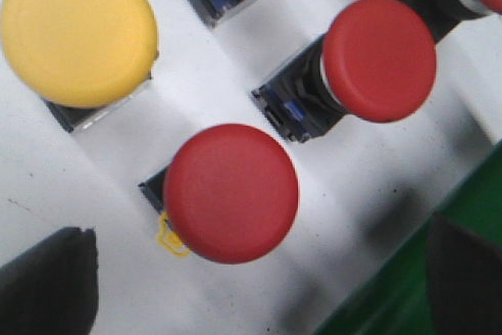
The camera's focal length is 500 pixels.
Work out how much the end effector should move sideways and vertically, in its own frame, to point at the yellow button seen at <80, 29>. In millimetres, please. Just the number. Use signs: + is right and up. -45, 55
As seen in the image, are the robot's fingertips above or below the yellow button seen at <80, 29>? below
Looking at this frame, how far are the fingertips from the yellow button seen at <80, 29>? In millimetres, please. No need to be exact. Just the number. 78
